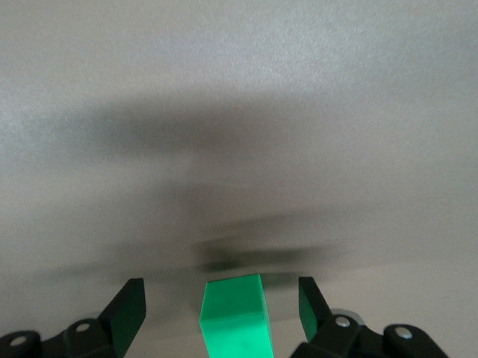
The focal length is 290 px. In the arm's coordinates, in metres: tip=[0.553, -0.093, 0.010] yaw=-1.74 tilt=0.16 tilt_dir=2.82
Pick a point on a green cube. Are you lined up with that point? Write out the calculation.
Green cube: at (234, 313)
Going straight down, the gripper lands at: (224, 266)
Error right in the image ≈ 0.007 m
Error up in the image ≈ -0.008 m
Image right, in the arm's axes = (cos(yaw), sin(yaw)) = (cos(-1.74), sin(-1.74)) = (-0.168, -0.986)
Image up, in the arm's axes = (-sin(yaw), cos(yaw)) = (0.986, -0.168)
Move = error right × image right + error up × image up = 0.007 × (-0.168, -0.986) + (-0.008) × (0.986, -0.168) = (-0.009, -0.006) m
Target = tip + move = (0.553, -0.093) + (-0.009, -0.006) = (0.544, -0.099) m
Length of the move = √((-0.009)² + (-0.006)²) = 0.011 m
Lined up (within 0.02 m)? 0.011 < 0.02, so yes
